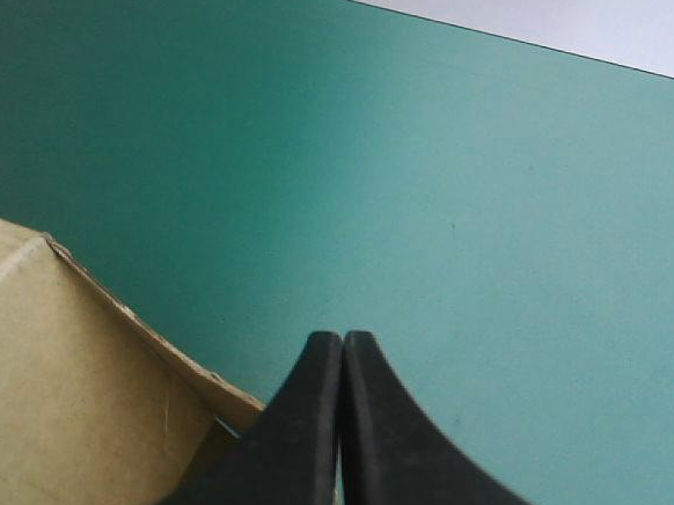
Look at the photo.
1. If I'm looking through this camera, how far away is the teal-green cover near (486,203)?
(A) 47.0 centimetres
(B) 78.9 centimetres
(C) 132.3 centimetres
(A) 47.0 centimetres
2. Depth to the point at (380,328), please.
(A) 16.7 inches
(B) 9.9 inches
(A) 16.7 inches
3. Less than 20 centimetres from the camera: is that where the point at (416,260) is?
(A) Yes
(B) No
(B) No
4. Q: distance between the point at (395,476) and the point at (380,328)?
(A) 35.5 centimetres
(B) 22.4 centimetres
(A) 35.5 centimetres
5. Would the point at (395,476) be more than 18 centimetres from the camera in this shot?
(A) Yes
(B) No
(B) No
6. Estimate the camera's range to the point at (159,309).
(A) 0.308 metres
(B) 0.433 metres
(B) 0.433 metres
